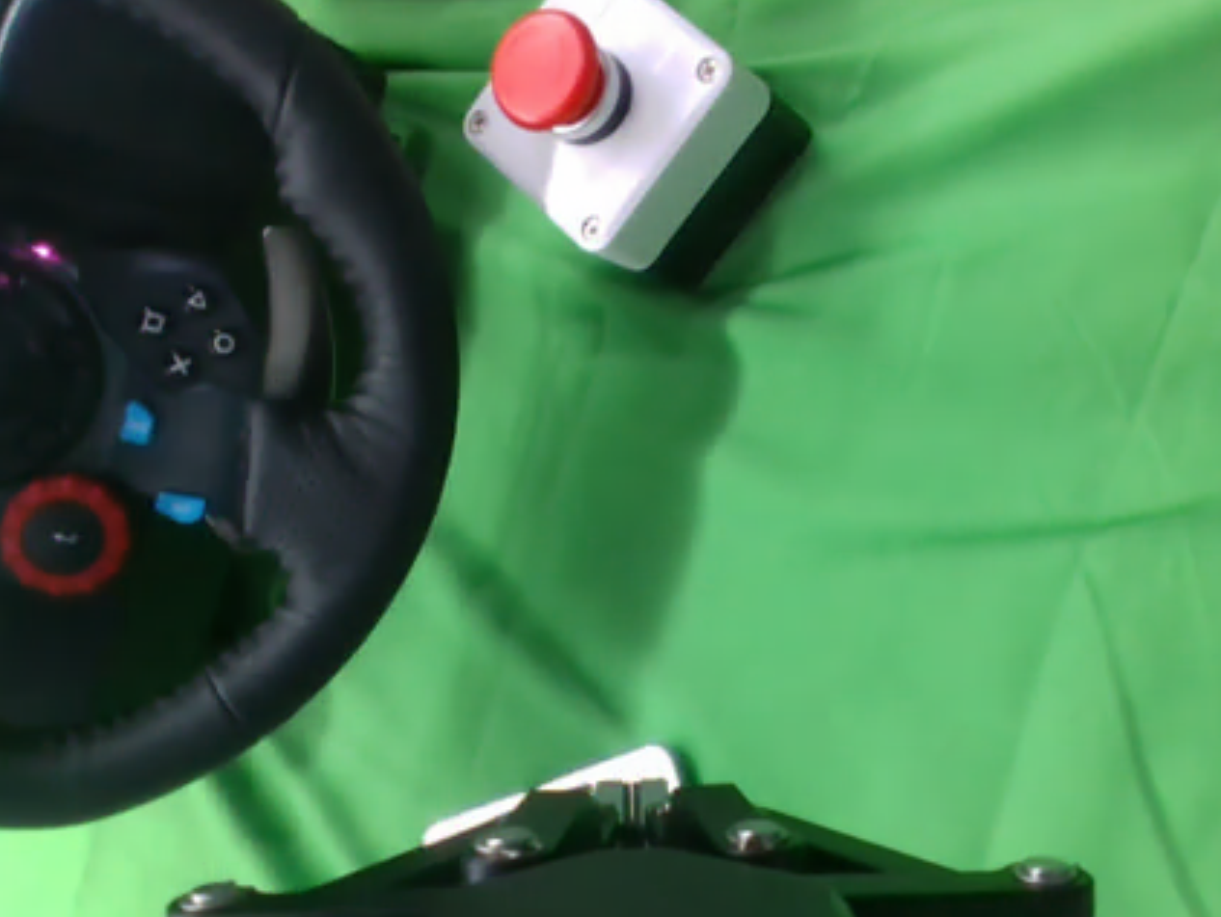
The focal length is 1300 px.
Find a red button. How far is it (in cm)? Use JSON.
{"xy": [545, 65], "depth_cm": 37.5}
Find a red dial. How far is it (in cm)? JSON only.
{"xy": [62, 542], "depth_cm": 38.5}
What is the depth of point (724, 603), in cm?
43.9
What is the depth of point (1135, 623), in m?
0.381
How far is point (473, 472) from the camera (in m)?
0.492
